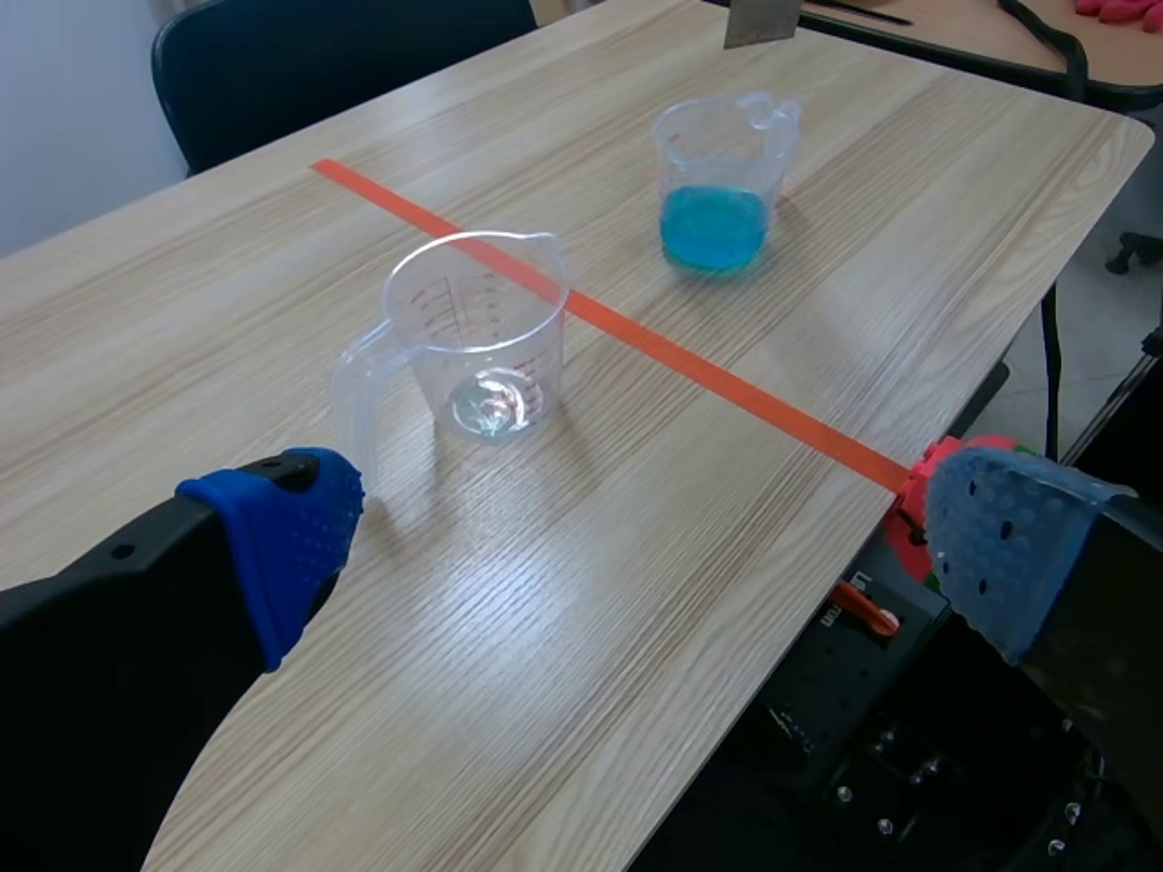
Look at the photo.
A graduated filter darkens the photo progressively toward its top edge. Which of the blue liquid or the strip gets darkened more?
the blue liquid
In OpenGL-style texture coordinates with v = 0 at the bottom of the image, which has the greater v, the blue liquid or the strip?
the blue liquid
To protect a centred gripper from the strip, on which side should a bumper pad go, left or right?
right
